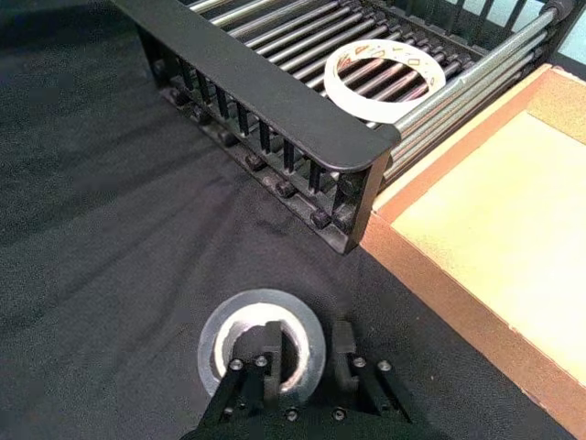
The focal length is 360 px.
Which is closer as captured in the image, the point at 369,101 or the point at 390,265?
the point at 390,265

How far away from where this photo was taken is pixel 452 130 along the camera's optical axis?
231mm

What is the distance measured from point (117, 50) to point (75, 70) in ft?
0.142

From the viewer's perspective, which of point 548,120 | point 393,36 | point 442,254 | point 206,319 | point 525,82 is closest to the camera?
point 206,319

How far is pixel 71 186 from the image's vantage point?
25.1 cm

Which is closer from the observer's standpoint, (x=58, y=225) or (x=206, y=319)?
(x=206, y=319)

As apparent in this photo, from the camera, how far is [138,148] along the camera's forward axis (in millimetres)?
271

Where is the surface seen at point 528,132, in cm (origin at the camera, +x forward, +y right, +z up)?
(28.2, 18.5, 7.3)

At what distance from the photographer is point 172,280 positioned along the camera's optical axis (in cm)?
21.2

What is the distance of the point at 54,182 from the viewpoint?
0.253 metres

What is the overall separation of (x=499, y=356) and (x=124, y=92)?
33.3cm

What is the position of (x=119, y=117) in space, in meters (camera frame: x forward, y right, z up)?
(0.290, -0.142, 0.087)

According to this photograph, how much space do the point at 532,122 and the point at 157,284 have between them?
0.308 meters

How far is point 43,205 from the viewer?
242 millimetres

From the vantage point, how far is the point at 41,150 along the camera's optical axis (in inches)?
10.61

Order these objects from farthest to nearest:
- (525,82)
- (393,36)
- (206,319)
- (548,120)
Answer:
1. (393,36)
2. (548,120)
3. (525,82)
4. (206,319)

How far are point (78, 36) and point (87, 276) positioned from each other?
0.277m

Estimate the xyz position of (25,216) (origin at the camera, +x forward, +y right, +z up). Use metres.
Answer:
(0.237, -0.179, 0.006)

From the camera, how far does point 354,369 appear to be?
0.513 feet

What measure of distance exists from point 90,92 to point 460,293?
32.5 cm

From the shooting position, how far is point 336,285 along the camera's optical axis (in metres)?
0.210

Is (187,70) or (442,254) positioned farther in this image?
(187,70)

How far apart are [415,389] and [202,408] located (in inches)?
4.16
